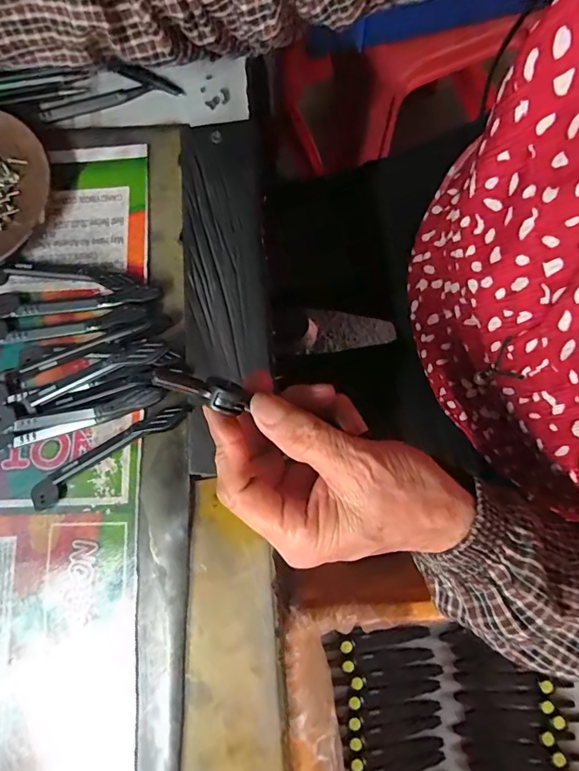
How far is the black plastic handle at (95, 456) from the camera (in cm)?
27.3
